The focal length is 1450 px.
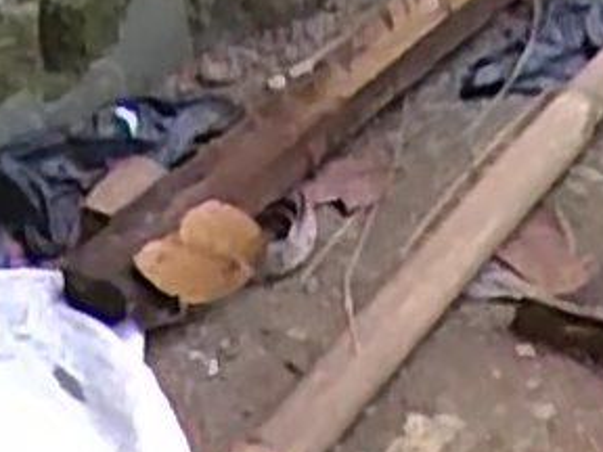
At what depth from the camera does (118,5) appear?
1246 mm

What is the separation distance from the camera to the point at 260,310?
1140mm

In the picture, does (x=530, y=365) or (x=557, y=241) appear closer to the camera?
(x=530, y=365)

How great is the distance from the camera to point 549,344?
3.706ft

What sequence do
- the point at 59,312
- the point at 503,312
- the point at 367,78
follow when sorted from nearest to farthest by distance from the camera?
the point at 59,312, the point at 503,312, the point at 367,78

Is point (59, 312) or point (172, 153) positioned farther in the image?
point (172, 153)

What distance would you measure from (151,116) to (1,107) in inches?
5.53

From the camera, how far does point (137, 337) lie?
1.084m

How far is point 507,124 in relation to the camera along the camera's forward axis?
1319 millimetres

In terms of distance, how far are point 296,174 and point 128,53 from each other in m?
0.194

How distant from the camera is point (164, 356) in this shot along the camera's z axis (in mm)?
1076

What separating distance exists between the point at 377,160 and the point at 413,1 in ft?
0.607

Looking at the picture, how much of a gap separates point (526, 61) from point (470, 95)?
7.1 centimetres

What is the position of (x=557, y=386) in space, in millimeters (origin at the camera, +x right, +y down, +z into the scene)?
(193, 120, 1108)

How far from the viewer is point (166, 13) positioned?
127.1 centimetres

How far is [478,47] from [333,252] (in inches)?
13.65

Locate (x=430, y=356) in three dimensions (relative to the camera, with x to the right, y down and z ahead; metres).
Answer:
(0.098, 0.099, 1.116)

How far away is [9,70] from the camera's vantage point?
122.4 cm

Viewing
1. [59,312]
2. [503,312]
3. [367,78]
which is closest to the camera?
[59,312]

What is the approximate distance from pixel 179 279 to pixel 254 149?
7.50 inches

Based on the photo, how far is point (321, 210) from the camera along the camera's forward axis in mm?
1222

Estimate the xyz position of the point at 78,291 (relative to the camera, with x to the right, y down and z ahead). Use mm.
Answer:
(-166, 49, 1082)

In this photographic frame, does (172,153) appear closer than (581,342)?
No
